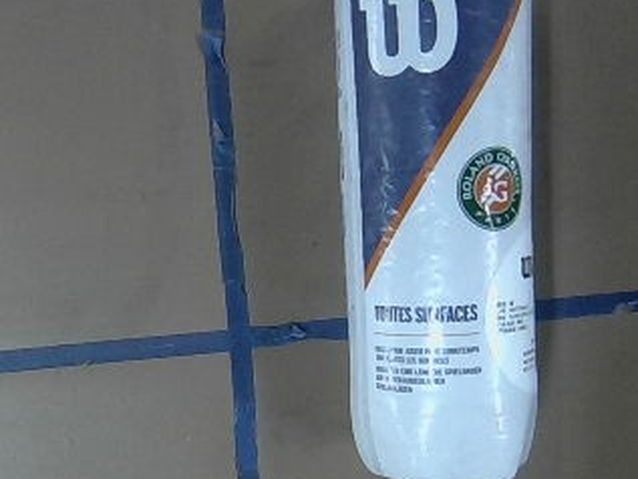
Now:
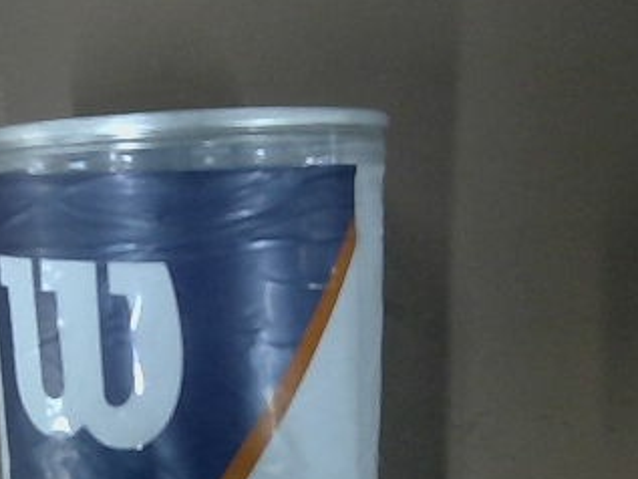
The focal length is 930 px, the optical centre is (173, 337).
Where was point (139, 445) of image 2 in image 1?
[437, 69]
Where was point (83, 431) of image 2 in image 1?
[408, 68]
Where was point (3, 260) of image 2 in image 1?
out of view
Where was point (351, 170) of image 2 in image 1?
out of view
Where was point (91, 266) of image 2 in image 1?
out of view
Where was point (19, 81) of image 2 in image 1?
out of view
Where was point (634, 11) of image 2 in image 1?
out of view
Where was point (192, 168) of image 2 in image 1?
out of view
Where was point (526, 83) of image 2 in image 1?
out of view
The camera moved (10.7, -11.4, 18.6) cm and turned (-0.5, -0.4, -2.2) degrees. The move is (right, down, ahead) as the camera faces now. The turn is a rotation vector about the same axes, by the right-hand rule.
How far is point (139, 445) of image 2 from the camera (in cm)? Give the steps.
In image 1: (437, 69)
Lens distortion: small
Corrected for the turn = (437, 69) rotated by (0.5, 0.4, 2.2) degrees = (455, 70)
Disparity in y = 70 − 445 = -375 px
Pixels from centre = 70 − 337 = -267 px
Depth = (focal length × move down − pixels from centre × move ahead) / disparity = (930 × (-11.4) − (-267) × 18.6) / (-375) = (-10602 − (-4966.2)) / (-375) = -5635.8 / (-375) = 15.0 cm
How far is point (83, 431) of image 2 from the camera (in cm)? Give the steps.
In image 1: (408, 68)
Lens distortion: small
Corrected for the turn = (408, 68) rotated by (0.5, 0.4, 2.2) degrees = (426, 68)
Disparity in y = 68 − 431 = -363 px
Pixels from centre = 68 − 337 = -269 px
Depth = (focal length × move down − pixels from centre × move ahead) / disparity = (930 × (-11.4) − (-269) × 18.6) / (-363) = (-10602 − (-5003.4)) / (-363) = -5598.6 / (-363) = 15.4 cm
